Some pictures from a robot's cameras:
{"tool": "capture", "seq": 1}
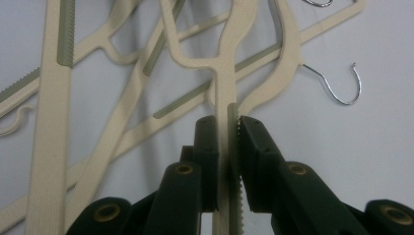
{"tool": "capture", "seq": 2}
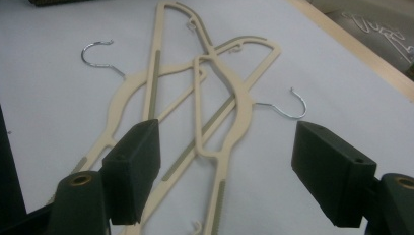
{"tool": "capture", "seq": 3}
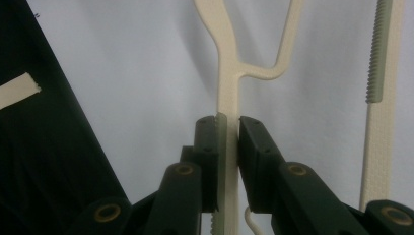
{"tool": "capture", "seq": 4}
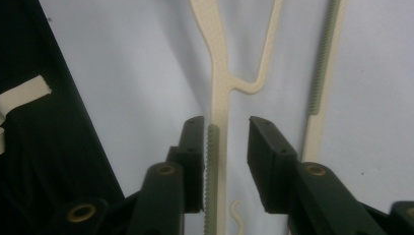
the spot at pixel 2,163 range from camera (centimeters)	22.9
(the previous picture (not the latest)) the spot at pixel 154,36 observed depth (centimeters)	15.8
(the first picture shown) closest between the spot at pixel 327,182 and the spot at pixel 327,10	spot at pixel 327,182
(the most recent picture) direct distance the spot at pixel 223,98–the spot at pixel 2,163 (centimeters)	24.7
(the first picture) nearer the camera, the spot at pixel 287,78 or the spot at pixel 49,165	spot at pixel 49,165
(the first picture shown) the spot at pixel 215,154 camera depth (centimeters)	6.9
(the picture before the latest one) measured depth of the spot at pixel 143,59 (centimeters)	15.8
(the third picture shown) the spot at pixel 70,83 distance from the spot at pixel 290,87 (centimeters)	15.8
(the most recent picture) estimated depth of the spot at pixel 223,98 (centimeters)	14.7
